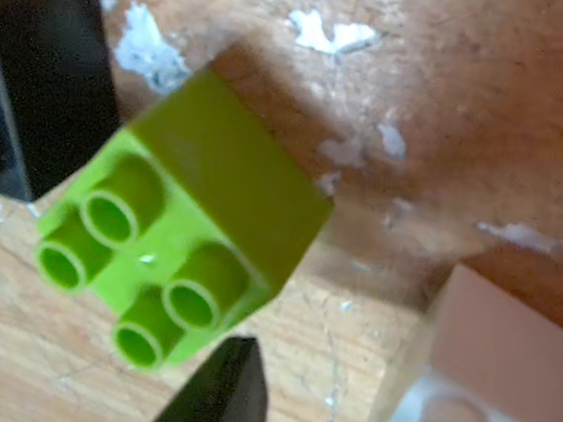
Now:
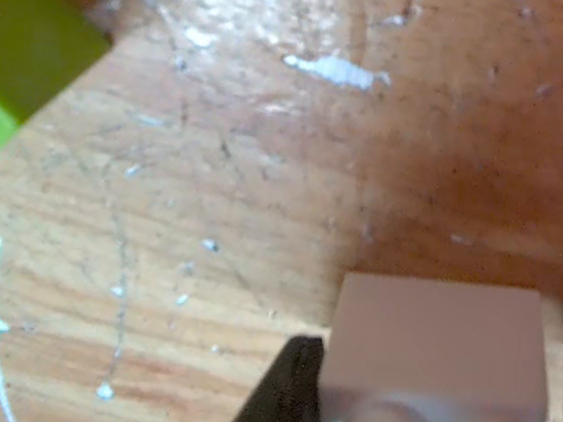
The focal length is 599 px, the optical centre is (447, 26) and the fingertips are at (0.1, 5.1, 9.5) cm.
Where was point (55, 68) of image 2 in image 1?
[298, 238]
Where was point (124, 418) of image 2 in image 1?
out of view
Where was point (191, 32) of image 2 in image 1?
[398, 199]
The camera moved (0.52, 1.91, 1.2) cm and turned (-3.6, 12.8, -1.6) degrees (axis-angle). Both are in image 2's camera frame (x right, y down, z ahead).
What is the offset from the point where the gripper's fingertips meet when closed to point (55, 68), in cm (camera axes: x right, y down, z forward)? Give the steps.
Same point in image 1: (298, 238)
Lens distortion: small, but non-square pixels can throw off triangulation
Depth ≈ 7.6 cm
Right of the camera = (x - centre x) · depth / focal length = (55 - 447) · 7.6 / 599 = -5.0 cm
Down from the camera = (y - centre y) · depth / focal length = (68 - 26) · 7.6 / 599 = 0.5 cm
Offset = (right, down, depth) - fingertips = (-5.0, 0.5, 7.6) - (0.1, 5.1, 9.5) = (-5.1, -4.6, -1.9) cm
Between the fingers? no
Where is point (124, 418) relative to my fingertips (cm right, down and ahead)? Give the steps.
Same point in image 1: out of view, so can't triangulate
Depth ≈ 11.9 cm
Right of the camera ≈ -6.4 cm
Down from the camera ≈ 7.3 cm
Offset = (right, down, depth) - fingertips = (-6.4, 7.3, 11.9) - (0.1, 5.1, 9.5) = (-6.5, 2.2, 2.4) cm
Between the fingers? no
